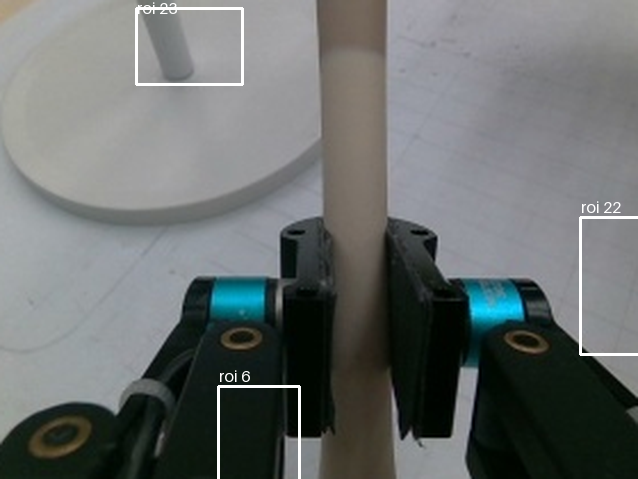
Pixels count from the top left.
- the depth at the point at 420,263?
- 0.085 meters
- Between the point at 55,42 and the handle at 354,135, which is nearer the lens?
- The handle at 354,135
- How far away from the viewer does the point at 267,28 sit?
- 0.316 meters
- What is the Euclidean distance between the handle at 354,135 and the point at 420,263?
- 0.025 meters
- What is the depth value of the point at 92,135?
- 0.271 meters
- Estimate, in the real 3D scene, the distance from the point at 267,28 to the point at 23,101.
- 0.156 meters
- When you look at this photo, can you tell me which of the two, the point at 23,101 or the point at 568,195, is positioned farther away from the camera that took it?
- The point at 23,101
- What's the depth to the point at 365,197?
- 0.089 meters
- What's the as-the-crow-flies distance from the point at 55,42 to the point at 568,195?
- 0.325 meters
